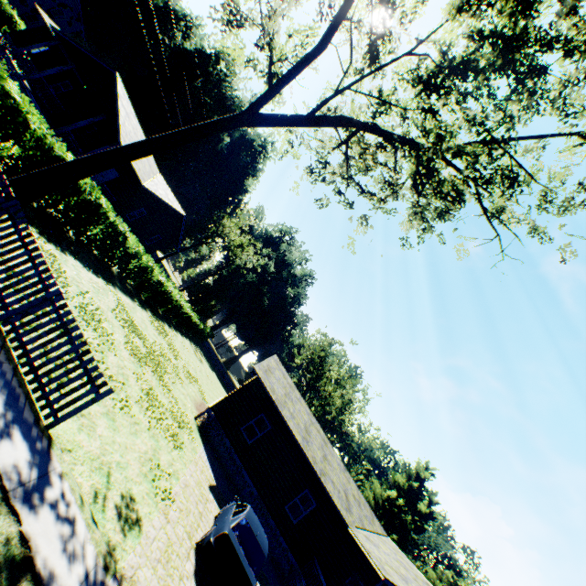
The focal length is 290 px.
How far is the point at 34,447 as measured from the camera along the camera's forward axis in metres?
5.06

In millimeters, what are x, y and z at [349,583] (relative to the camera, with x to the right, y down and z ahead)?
(4733, 24433, 24625)

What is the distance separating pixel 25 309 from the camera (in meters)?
6.24

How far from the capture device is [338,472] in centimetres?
2019

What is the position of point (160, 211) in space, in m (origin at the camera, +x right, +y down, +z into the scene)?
(-12.62, -7.73, 27.95)

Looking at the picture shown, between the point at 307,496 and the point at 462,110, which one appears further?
the point at 307,496

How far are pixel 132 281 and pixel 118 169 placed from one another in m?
10.2

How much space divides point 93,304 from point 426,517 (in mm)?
70216

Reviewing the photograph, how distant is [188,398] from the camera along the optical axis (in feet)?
62.0

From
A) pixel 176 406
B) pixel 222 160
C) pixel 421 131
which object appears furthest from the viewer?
pixel 222 160

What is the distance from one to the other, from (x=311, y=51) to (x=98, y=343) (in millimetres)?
12962

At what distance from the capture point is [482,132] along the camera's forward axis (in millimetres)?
11016

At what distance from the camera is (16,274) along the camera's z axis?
6387mm

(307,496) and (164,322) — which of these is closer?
(307,496)

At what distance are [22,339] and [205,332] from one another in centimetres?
4252

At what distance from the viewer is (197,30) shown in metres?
74.3

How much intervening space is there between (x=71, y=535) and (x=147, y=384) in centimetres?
864

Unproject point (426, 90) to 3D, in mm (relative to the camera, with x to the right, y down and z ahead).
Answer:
(5481, -8344, 12055)

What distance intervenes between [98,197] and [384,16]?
44.7ft

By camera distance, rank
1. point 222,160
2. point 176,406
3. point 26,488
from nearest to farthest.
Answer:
point 26,488
point 176,406
point 222,160

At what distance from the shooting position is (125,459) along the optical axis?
25.7ft

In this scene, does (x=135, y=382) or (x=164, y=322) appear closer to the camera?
(x=135, y=382)

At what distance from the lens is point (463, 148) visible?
1157 cm
